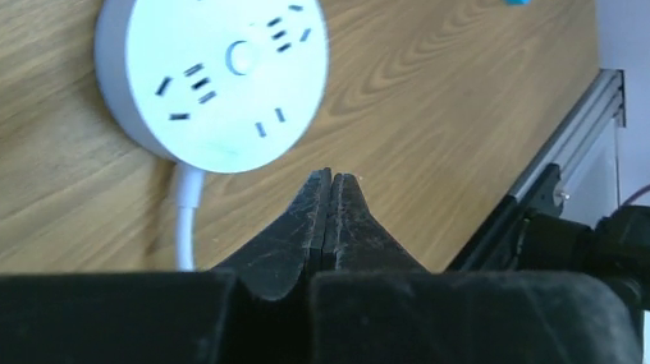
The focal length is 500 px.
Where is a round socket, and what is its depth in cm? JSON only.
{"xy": [214, 55], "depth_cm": 20.2}
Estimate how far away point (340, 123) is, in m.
0.304
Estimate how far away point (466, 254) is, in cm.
43.8
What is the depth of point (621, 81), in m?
0.681
